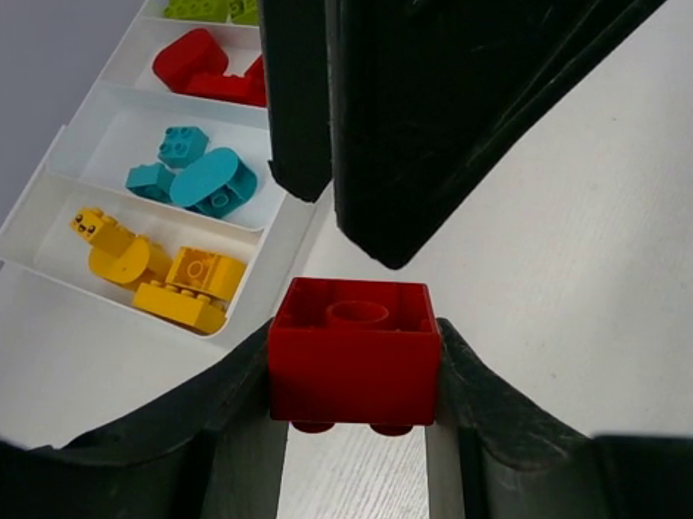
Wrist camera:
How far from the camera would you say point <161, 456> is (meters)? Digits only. 0.06
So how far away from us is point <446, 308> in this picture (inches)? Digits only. 15
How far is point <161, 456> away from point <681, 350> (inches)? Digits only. 13
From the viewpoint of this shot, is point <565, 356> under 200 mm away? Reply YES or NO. NO
